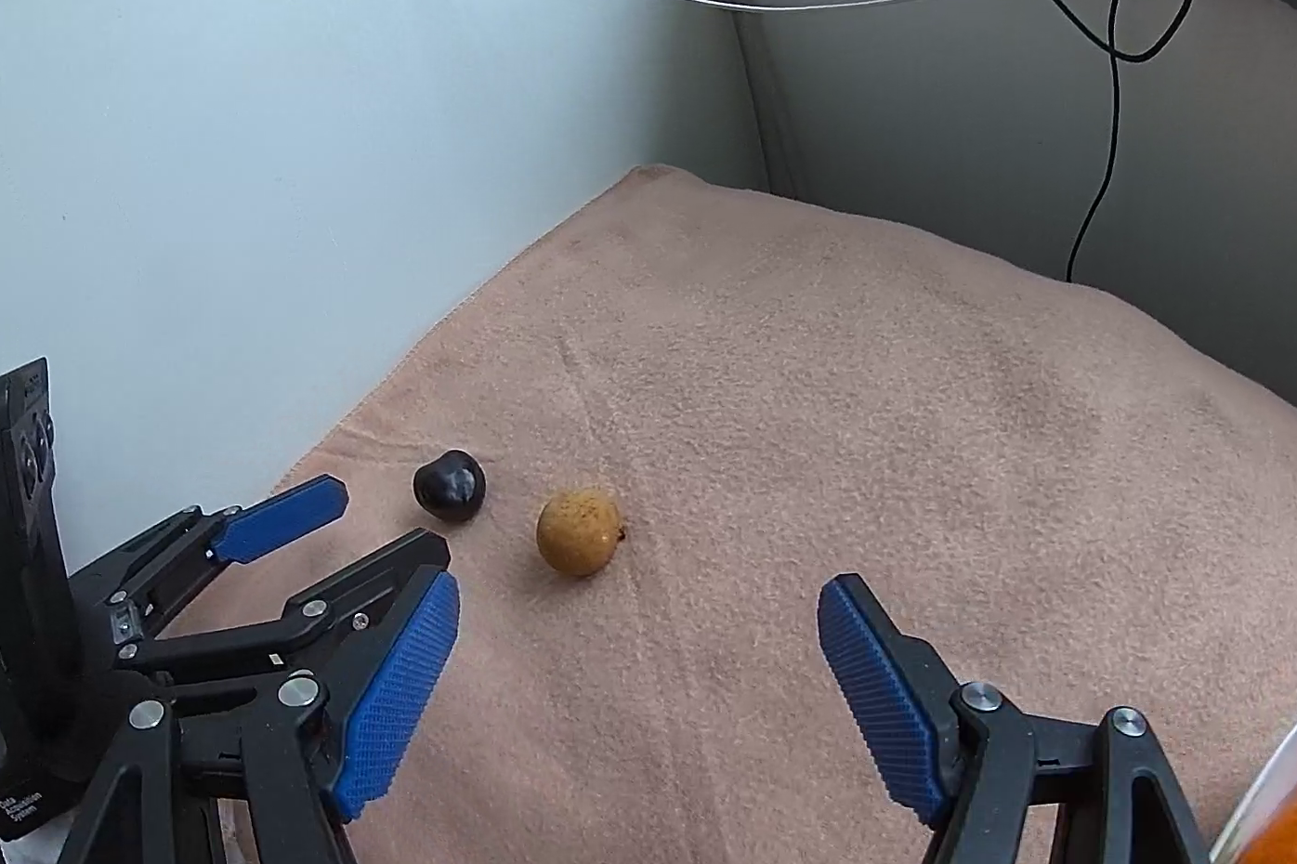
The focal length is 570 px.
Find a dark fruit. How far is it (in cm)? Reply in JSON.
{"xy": [450, 483], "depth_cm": 20.6}
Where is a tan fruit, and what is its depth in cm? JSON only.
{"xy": [577, 530], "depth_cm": 17.4}
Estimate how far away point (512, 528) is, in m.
0.206
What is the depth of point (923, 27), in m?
0.254
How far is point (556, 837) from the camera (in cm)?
13.0
